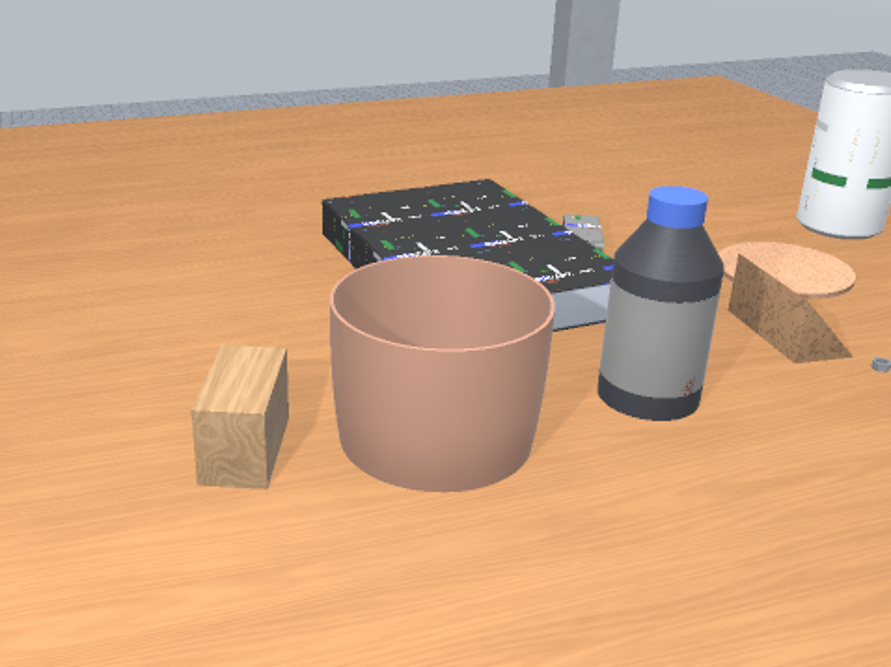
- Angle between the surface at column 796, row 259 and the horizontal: 0°
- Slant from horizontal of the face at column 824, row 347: 90°
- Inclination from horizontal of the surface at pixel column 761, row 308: 90°
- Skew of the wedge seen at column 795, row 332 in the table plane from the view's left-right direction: 73°
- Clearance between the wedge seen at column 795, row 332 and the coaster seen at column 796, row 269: 1.4 centimetres
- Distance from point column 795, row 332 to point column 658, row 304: 14.1 centimetres
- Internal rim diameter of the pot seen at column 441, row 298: 11.0 centimetres
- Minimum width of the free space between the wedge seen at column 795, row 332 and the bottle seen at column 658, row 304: 7.8 centimetres
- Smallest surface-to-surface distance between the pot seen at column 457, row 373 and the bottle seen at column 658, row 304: 4.9 centimetres
